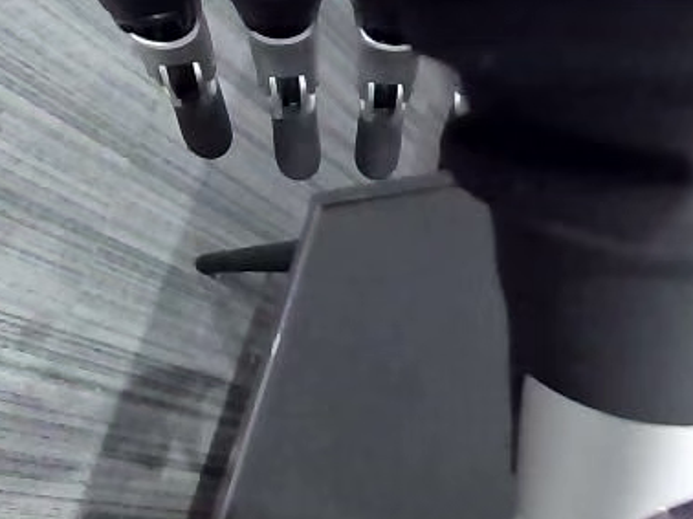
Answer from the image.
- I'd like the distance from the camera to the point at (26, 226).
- Approximately 600 mm
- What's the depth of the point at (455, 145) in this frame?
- Approximately 62 mm
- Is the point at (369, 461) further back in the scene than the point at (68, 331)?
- No
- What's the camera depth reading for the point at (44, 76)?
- Approximately 609 mm
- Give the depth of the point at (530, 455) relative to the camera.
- Approximately 75 mm
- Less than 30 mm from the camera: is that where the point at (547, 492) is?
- No
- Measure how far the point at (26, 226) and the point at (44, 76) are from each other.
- Approximately 160 mm
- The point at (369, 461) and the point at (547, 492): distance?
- Approximately 341 mm
